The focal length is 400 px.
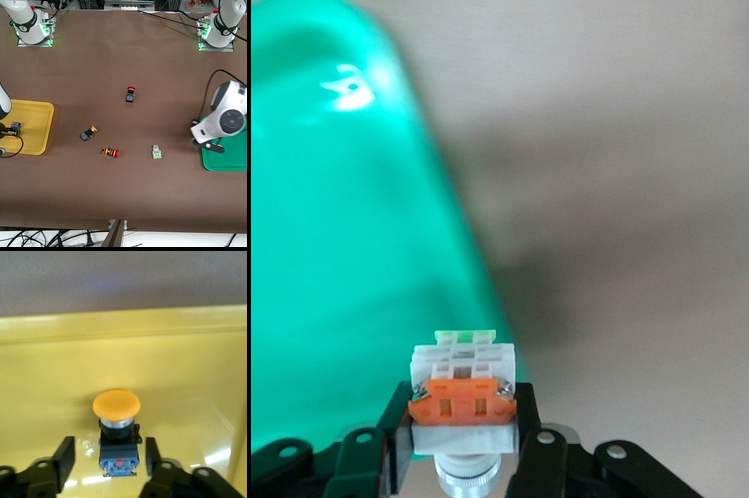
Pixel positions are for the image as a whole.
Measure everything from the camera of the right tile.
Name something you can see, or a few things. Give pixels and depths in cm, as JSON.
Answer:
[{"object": "orange-faced white button", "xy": [463, 394], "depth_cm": 13.0}]

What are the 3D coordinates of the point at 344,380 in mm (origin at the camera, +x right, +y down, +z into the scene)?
(-108, 91, 274)

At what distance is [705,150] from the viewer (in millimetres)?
219

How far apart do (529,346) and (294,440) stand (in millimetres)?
172

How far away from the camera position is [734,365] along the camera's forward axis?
0.874 feet

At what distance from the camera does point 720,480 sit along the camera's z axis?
303 mm

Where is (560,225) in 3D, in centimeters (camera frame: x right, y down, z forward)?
(3.5, -1.3, 23.4)

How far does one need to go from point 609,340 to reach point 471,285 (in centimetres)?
10.4

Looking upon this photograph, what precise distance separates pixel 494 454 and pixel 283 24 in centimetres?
20.2

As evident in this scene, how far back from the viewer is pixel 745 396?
275 millimetres

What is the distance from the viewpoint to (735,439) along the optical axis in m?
0.289

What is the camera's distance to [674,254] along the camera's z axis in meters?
0.240

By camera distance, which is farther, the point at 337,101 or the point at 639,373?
the point at 639,373

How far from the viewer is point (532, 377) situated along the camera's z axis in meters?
0.273

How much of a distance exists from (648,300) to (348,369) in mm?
204

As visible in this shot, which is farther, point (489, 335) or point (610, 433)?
point (610, 433)

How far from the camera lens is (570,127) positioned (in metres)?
0.215

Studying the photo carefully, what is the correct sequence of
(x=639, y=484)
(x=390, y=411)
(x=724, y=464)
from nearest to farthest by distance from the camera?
(x=639, y=484)
(x=390, y=411)
(x=724, y=464)
